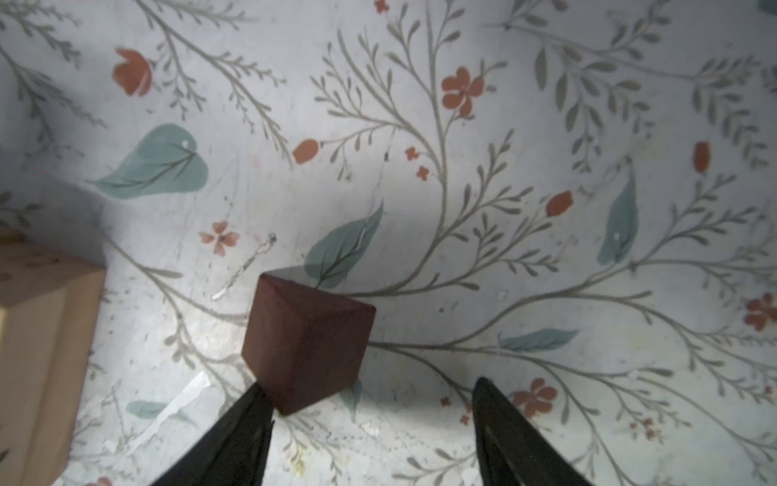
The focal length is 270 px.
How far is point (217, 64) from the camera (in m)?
0.079
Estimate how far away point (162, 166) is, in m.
0.083
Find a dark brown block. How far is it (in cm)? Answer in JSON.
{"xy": [308, 328], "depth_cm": 7.4}
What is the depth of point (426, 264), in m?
0.092
